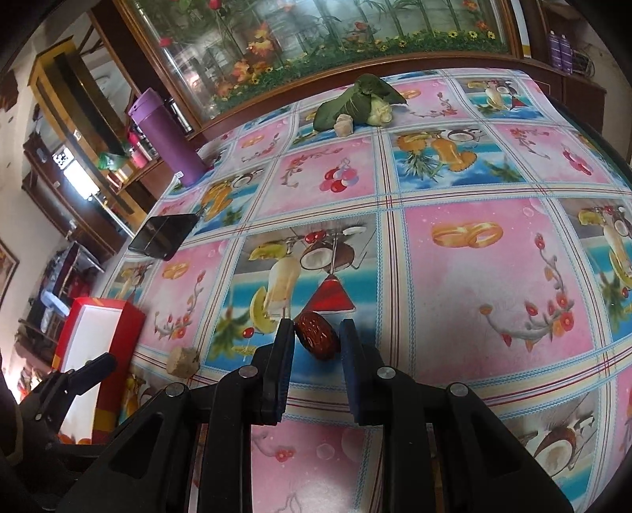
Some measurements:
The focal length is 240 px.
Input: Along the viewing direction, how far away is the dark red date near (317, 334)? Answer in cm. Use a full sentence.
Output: The depth of the dark red date near (317, 334) is 11.8 cm.
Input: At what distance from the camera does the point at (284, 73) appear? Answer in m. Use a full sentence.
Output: The point at (284, 73) has a depth from the camera of 0.932 m.
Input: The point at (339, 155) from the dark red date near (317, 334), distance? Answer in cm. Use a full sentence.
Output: The point at (339, 155) and the dark red date near (317, 334) sit about 21.7 cm from each other.
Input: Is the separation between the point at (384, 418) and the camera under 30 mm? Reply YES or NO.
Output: NO.
